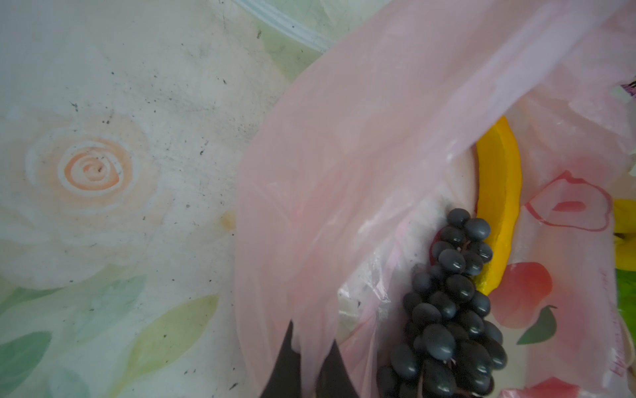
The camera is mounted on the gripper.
camera to the point at x=86, y=286 distance pls
Around 4.9 in
Work out how far the point at x=242, y=33 is from the point at x=86, y=286.
Around 7.6 in
Find the distance between the point at x=220, y=161 and the camera.
Around 6.2 in
What is the distance between the point at x=261, y=44 and the point at x=484, y=251, measured point to point?
Around 9.7 in
